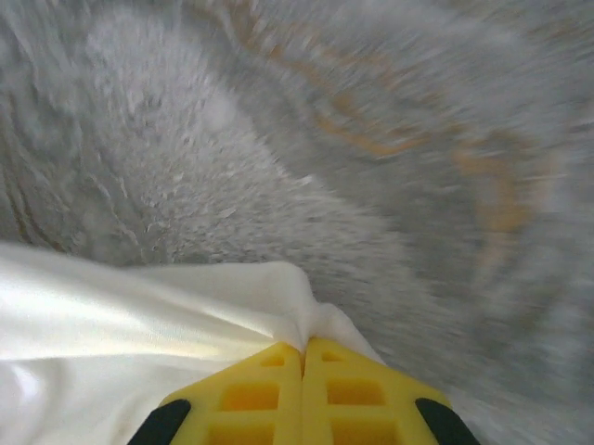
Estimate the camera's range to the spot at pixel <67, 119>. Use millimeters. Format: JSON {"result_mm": 140}
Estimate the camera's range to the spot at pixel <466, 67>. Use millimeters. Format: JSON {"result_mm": 106}
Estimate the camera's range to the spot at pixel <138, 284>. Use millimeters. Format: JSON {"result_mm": 124}
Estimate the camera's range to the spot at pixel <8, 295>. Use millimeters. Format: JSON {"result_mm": 131}
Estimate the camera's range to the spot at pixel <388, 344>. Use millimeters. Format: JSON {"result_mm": 110}
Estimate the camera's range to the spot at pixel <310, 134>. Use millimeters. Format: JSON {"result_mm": 117}
